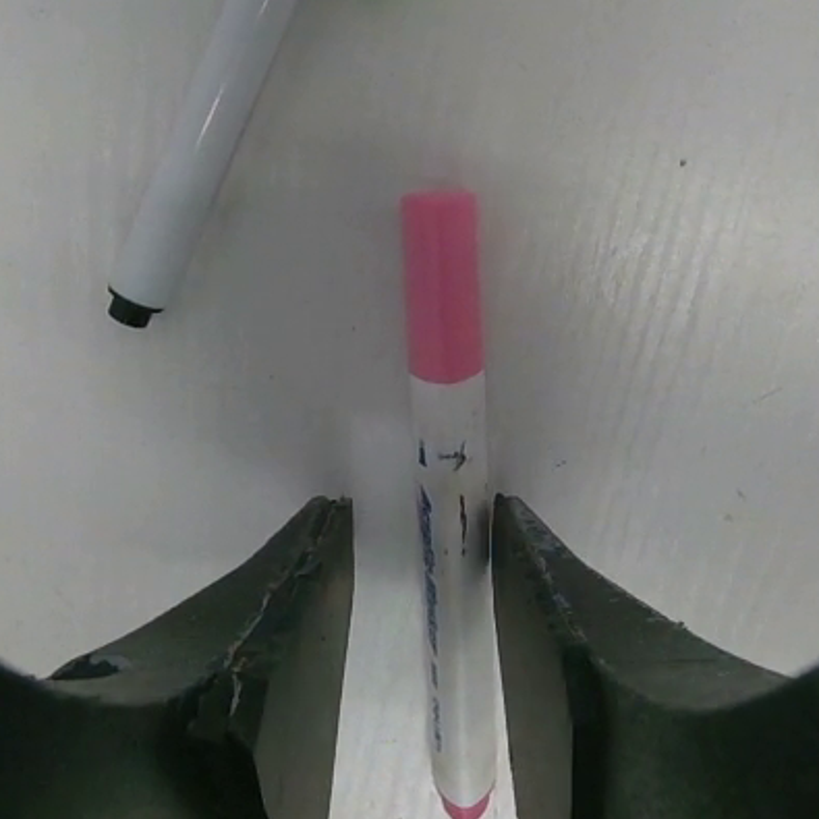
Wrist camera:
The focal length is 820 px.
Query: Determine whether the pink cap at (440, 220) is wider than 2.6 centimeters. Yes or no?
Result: No.
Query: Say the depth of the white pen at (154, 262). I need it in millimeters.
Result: 131
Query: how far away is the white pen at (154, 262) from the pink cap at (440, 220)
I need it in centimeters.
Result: 4.7
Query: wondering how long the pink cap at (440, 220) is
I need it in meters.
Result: 0.030
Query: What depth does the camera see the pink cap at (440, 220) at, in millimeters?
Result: 127
